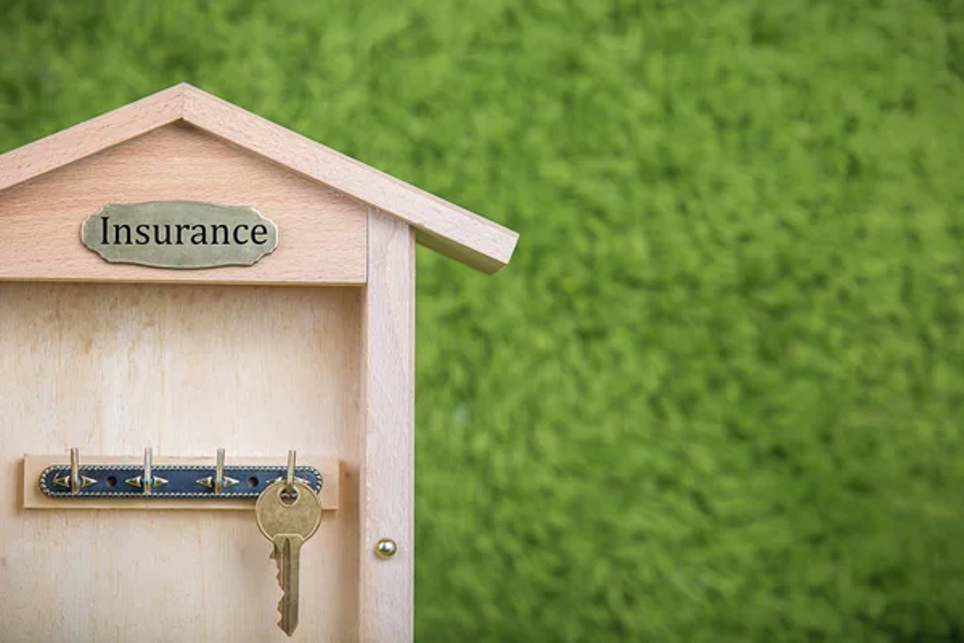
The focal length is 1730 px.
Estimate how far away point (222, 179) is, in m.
0.601
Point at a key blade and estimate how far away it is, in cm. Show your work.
Pixel: (288, 579)
Edges: (288, 536), (290, 635)
Span in the image = sqrt((290 - 288)**2 + (635 - 536)**2) = 99 px
Real span ~ 3.5 cm
Distance = focal length * real span / span in the image = 1730 * 3.5 / 99 = 61.2 cm
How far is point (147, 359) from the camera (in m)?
0.637
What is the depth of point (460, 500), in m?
0.823
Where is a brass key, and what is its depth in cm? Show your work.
Pixel: (288, 536)
Edges: (283, 478), (290, 635)
Span in the image = sqrt((290 - 283)**2 + (635 - 478)**2) = 157 px
Real span ~ 5.6 cm
Distance = focal length * real span / span in the image = 1730 * 5.6 / 157 = 61.7 cm
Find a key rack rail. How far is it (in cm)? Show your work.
Pixel: (167, 481)
Edges: (23, 484), (338, 478)
Span in the image = sqrt((338 - 23)**2 + (484 - 478)**2) = 315 px
Real span ~ 11.4 cm
Distance = focal length * real span / span in the image = 1730 * 11.4 / 315 = 62.6 cm
